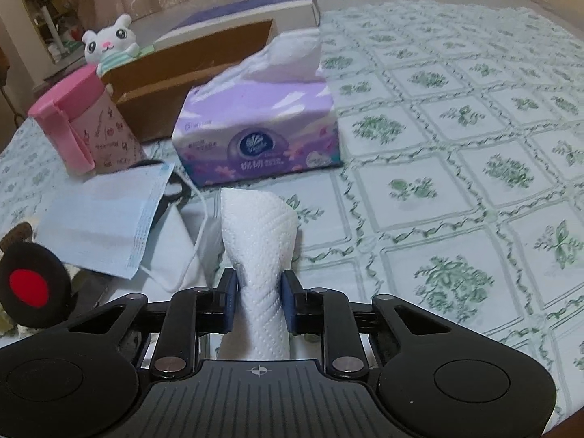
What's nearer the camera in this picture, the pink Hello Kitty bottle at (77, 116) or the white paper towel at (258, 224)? The white paper towel.
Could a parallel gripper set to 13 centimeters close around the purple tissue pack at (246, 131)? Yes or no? Yes.
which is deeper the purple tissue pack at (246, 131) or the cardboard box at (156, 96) The cardboard box.
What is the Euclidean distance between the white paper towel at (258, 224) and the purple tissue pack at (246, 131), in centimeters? 9.7 centimeters.
